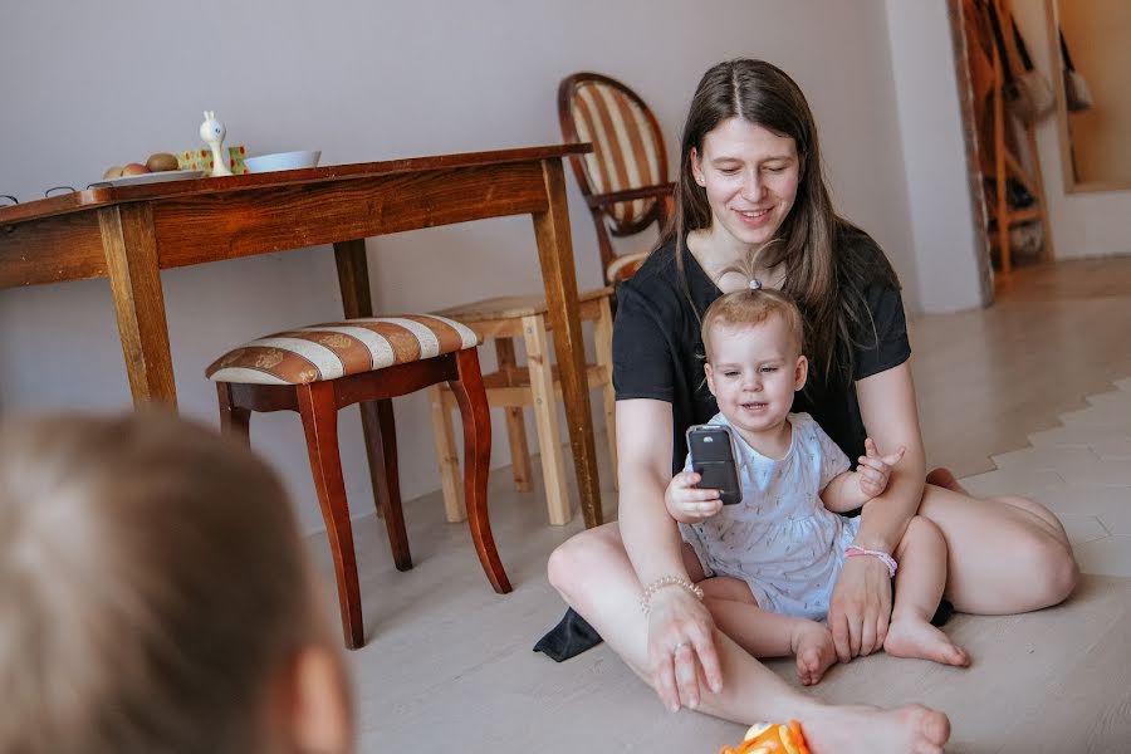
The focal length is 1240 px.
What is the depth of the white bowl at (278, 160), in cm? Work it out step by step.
Opposite edges: (245, 164), (321, 157)
True size ~ 13.9 cm
Size in pixels = sqrt((321 - 245)**2 + (164 - 157)**2) = 76 px
Distance from the camera = focal length * true size / size in pixels = 1240 * 13.9 / 76 = 226.8 cm
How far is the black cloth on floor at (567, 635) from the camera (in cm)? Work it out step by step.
Opposite edges: (574, 609), (535, 652)
True size ~ 9.0 cm
Size in pixels = sqrt((574 - 535)**2 + (652 - 609)**2) = 58 px
Distance from the camera = focal length * true size / size in pixels = 1240 * 9.0 / 58 = 192.4 cm
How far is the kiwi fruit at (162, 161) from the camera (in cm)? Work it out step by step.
Opposite edges: (144, 163), (178, 160)
True size ~ 6.0 cm
Size in pixels = sqrt((178 - 144)**2 + (163 - 160)**2) = 34 px
Distance from the camera = focal length * true size / size in pixels = 1240 * 6.0 / 34 = 218.8 cm
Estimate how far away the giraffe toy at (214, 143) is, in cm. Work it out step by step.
Opposite edges: (209, 110), (219, 177)
True size ~ 12.2 cm
Size in pixels = sqrt((219 - 209)**2 + (177 - 110)**2) = 68 px
Distance from the camera = focal length * true size / size in pixels = 1240 * 12.2 / 68 = 222.5 cm
